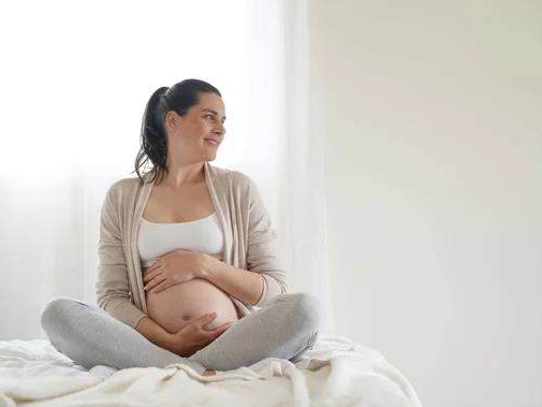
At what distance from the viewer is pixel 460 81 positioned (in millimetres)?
2795

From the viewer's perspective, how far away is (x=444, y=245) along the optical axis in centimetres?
274

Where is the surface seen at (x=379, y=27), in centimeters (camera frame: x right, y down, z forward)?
(46, -75, 280)

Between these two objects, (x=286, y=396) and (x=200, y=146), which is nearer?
(x=286, y=396)

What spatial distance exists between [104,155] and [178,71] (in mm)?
462

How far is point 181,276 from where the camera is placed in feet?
5.82

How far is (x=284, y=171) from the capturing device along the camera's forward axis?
2.72m

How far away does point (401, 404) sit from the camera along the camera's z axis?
1188 millimetres

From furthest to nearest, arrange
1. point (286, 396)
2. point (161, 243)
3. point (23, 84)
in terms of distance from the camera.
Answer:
point (23, 84) > point (161, 243) > point (286, 396)

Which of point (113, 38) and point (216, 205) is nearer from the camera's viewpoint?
point (216, 205)

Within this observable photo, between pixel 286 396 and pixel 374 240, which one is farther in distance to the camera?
pixel 374 240

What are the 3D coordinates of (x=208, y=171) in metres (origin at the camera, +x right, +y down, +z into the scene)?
(-0.19, -0.10, 2.03)

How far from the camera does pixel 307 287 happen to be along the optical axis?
2645mm

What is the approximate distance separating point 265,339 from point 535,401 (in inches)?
66.5

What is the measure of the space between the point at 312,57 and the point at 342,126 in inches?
12.5

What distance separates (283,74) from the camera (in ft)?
8.98

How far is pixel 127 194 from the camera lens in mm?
1975

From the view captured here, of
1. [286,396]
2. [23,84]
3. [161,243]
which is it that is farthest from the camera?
[23,84]

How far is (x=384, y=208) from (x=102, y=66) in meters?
1.31

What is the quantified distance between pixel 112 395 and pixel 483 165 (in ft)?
6.68

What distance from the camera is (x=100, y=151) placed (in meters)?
2.70

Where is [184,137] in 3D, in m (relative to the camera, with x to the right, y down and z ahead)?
(-0.26, -0.20, 1.99)

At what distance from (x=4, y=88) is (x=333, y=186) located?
55.6 inches
